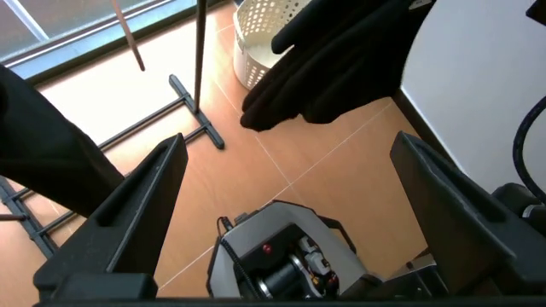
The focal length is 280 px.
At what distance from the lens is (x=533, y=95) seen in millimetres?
1064

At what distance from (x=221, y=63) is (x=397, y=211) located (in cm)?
117.9

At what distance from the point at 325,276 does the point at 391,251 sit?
1.994ft

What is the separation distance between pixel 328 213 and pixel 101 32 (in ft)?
4.36

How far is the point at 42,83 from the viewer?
3.830 feet

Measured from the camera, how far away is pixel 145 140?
4.002 ft

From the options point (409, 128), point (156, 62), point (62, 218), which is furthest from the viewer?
point (409, 128)

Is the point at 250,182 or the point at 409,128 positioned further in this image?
the point at 409,128

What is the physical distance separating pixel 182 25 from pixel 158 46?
0.548ft

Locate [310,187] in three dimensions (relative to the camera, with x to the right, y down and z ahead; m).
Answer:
(0.195, 0.168, 1.363)

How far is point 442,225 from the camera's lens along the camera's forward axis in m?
0.16

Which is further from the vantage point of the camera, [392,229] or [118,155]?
[392,229]

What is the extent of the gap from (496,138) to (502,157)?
100 millimetres

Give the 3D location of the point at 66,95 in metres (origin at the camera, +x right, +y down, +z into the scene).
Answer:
(-0.873, -0.245, 1.178)

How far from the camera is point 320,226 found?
3.479 ft

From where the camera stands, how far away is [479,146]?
135.0 cm

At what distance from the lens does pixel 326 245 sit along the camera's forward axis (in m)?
1.04

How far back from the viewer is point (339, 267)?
1006 mm

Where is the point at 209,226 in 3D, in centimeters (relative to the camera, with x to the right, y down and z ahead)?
(-26.5, 31.9, 120.2)

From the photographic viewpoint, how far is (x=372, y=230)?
4.577 feet

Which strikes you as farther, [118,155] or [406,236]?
[406,236]

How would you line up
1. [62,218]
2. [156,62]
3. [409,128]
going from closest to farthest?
1. [62,218]
2. [156,62]
3. [409,128]

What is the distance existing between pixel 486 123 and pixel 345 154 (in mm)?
642
